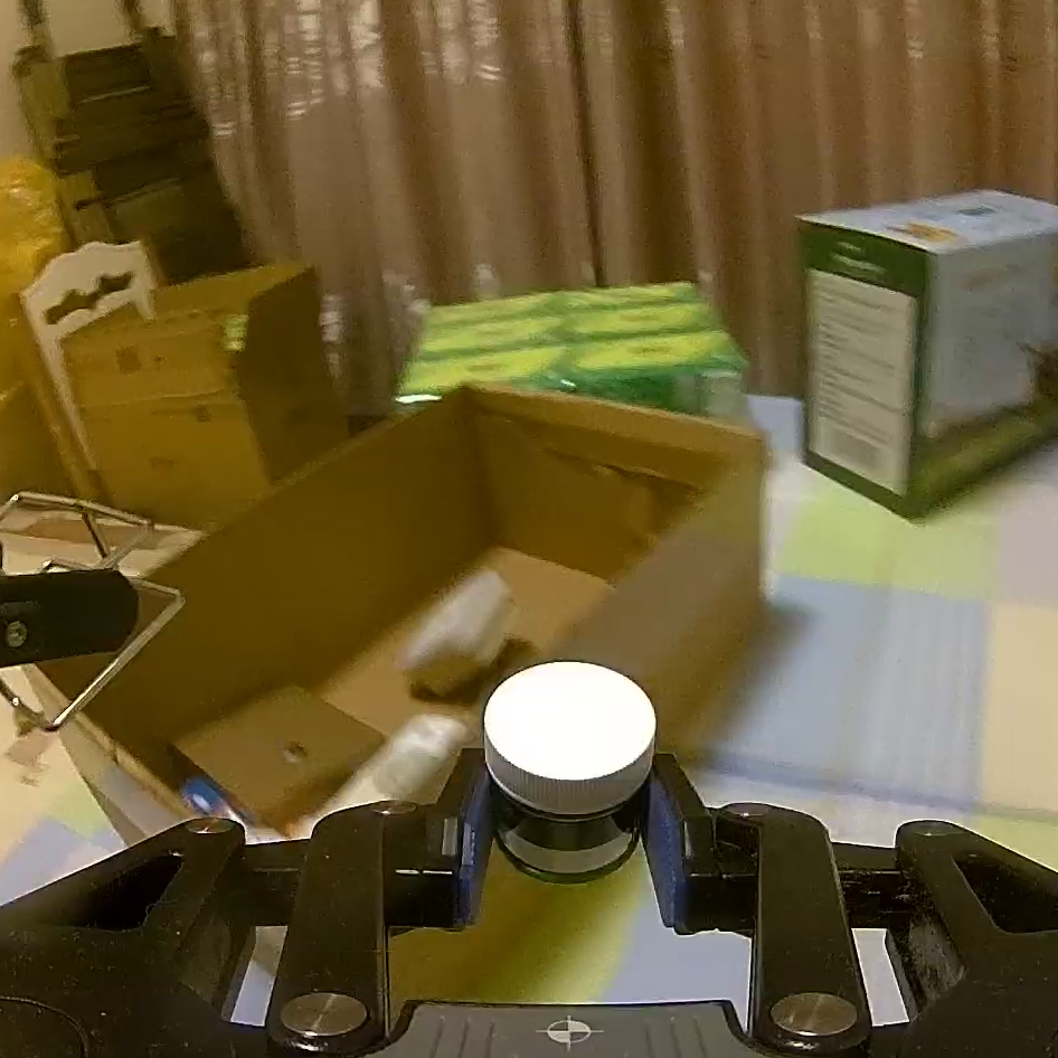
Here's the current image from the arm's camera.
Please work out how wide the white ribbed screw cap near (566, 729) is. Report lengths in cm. about 2.6 cm
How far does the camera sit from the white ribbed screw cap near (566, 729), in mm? about 129 mm
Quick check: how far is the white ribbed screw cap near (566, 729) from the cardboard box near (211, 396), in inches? about 47.5 in
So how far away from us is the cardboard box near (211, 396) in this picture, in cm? about 116.9 cm
